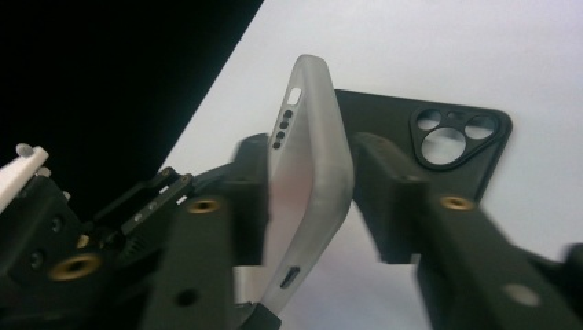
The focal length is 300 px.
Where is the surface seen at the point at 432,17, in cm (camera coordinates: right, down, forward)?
(13.1, -13.7, 27.6)

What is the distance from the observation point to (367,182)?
0.096 meters

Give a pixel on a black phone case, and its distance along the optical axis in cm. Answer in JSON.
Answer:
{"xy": [440, 138], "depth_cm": 22.4}

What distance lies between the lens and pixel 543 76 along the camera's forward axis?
0.199 meters

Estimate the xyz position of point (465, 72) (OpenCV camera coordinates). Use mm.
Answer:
(138, -73, 235)

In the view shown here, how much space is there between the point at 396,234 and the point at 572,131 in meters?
0.174

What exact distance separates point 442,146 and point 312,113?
0.167m

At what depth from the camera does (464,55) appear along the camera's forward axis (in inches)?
9.48

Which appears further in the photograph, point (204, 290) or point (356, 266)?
point (356, 266)

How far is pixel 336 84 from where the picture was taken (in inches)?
12.43

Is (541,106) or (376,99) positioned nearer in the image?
(541,106)

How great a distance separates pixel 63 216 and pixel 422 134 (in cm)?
22.9

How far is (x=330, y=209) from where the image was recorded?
7.9 cm

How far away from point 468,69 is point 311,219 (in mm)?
221

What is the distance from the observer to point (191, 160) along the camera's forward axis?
433 mm

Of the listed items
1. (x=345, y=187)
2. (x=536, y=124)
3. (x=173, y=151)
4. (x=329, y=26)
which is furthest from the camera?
(x=173, y=151)

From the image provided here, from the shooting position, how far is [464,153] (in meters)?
0.199

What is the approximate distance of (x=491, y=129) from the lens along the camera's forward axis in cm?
19.8
